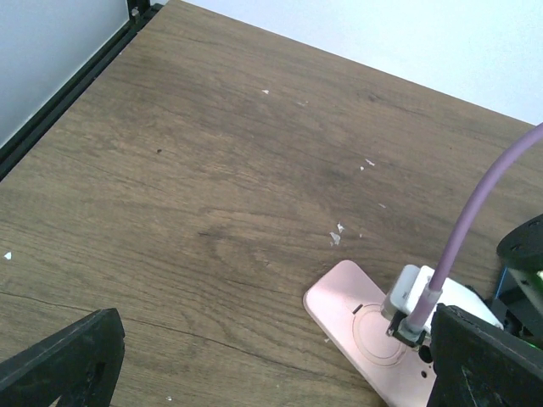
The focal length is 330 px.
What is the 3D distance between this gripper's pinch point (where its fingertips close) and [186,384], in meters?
0.221

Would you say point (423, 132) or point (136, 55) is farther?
point (423, 132)

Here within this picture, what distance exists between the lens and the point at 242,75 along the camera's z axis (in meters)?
0.500

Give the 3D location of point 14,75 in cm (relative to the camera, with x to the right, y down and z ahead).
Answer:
(-30.5, -15.4, 38.6)

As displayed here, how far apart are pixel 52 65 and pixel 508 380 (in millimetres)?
553

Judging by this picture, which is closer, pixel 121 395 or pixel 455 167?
pixel 121 395

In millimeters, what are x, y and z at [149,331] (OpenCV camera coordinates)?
(-108, 109, 286)

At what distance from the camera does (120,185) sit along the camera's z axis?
356mm

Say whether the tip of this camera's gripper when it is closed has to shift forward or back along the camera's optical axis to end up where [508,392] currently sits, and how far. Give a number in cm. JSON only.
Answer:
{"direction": "back", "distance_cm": 3.0}

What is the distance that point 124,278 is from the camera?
1.001ft

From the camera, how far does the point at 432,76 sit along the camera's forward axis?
589 millimetres

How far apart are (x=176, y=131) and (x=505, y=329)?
1.273 feet

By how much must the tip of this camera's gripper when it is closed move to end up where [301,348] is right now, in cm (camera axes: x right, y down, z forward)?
(2.4, 9.7, 21.2)

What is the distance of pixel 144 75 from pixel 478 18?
503 mm

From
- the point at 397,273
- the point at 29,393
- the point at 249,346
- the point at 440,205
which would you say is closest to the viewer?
the point at 29,393

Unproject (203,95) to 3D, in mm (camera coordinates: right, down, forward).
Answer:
(-99, -154, 460)

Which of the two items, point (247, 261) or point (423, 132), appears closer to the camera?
point (247, 261)

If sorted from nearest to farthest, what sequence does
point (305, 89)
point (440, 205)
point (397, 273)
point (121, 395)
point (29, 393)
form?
point (29, 393) → point (121, 395) → point (397, 273) → point (440, 205) → point (305, 89)

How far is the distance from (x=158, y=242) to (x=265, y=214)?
0.388 ft

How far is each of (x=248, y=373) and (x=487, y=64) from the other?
0.599 m

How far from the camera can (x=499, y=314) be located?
24.7 cm

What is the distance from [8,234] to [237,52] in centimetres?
39.9

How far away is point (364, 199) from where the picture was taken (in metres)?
0.421

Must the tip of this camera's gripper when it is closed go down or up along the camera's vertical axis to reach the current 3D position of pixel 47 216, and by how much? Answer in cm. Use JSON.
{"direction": "up", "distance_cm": 2.5}

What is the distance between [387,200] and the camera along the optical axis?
42.9cm

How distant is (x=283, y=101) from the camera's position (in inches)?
19.26

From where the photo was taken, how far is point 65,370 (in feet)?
0.233
